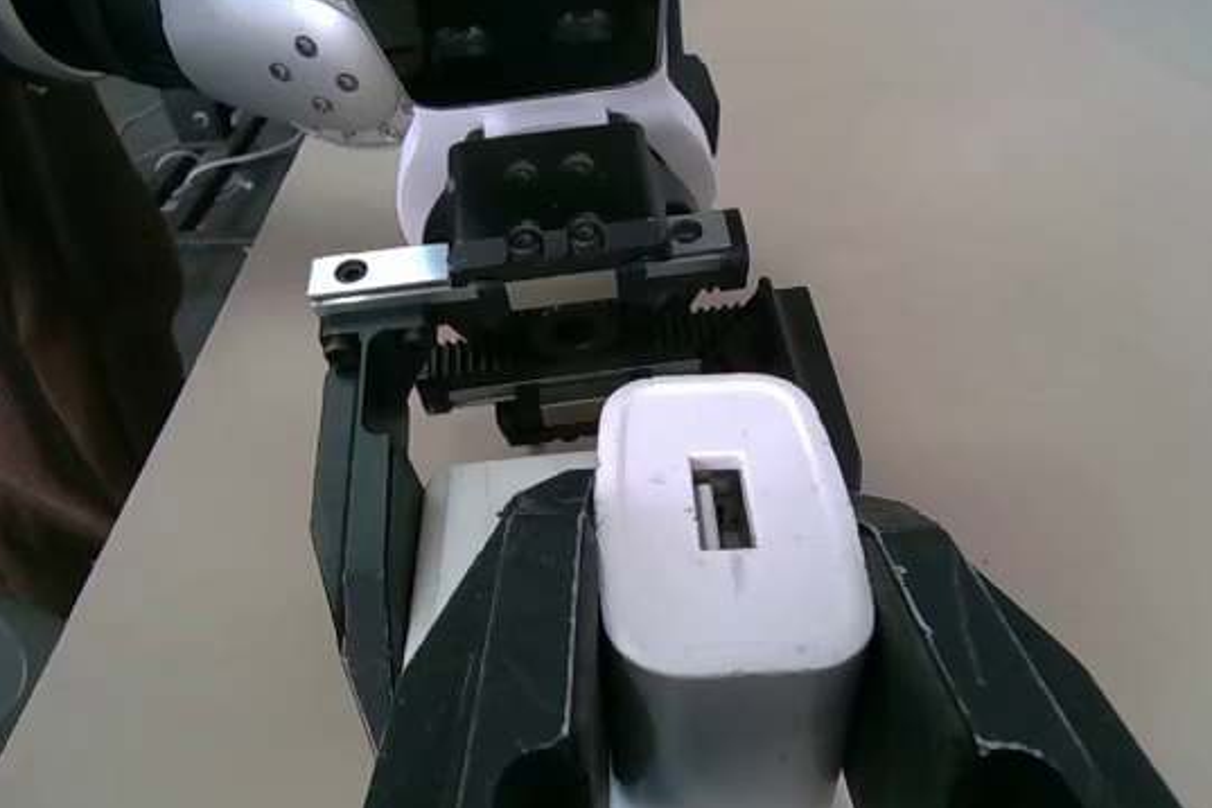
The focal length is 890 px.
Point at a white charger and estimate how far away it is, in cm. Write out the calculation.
Location: (734, 576)
Opposite edges: (609, 652), (868, 640)
Span in pixels = √((868 − 609)² + (652 − 640)²) = 259 px
Real span ≈ 2.1 cm
Depth = focal length × real span ÷ span in pixels = 890 × 2.1 ÷ 259 = 7.2 cm
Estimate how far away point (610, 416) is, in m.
0.090
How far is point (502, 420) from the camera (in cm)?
17.7
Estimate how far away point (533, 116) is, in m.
0.155
